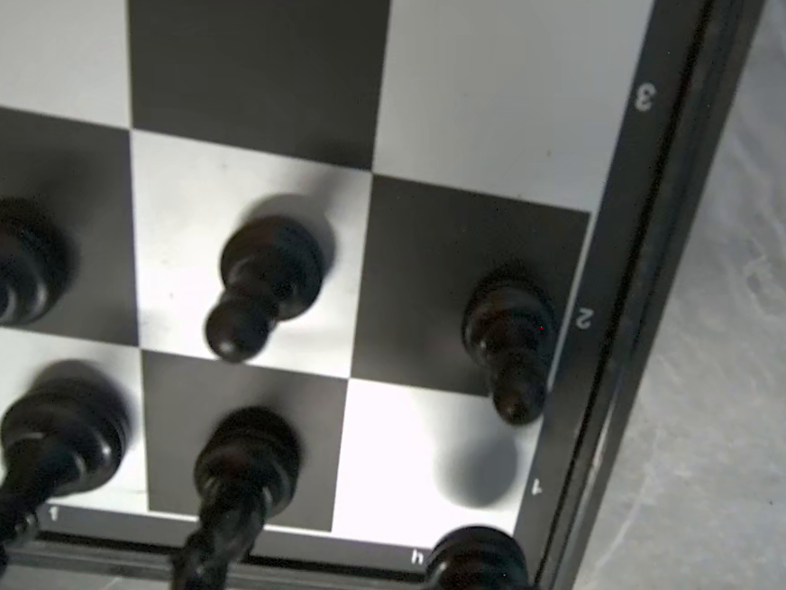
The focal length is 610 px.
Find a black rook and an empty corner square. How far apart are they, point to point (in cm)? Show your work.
Black rook: at (472, 555), depth ≈ 9.9 cm
Empty corner square: at (436, 460), depth ≈ 11.6 cm
Offset across the image ≈ 1.2 cm
Depth offset = 11.6 - 9.9 = 1.7 cm
Straight-line distance = √(offset across the image² + depth offset²) = √(1.2² + 1.7²) = 2.1 cm
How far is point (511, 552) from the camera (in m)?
0.10
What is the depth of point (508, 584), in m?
0.10
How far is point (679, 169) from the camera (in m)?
0.10
